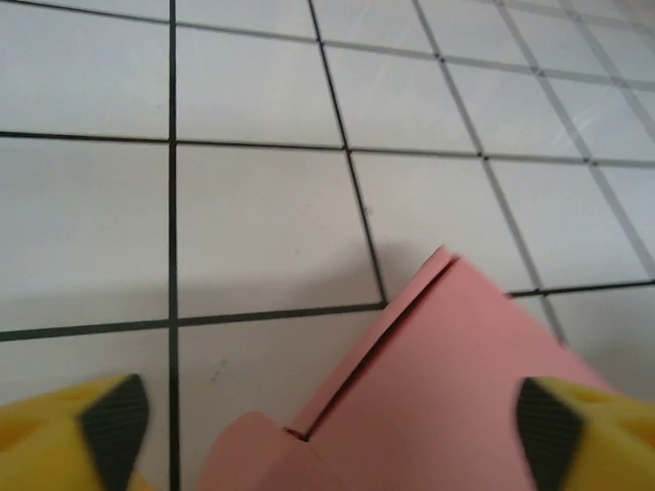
[INFO] point <293, 416> depth estimate (inches): 6.5
[INFO] point <225, 44> z-depth (inches): 10.3
[INFO] est. distance point <194, 56> to point <225, 44> (inches): 1.0
[INFO] point <255, 44> observed depth (inches): 10.6
[INFO] distance point <134, 228> to point <293, 416> (inches): 4.4
[INFO] spatial distance point <386, 285> to point <42, 164> (inches): 6.9
[INFO] camera-to-point <386, 285> distance (inches): 8.2
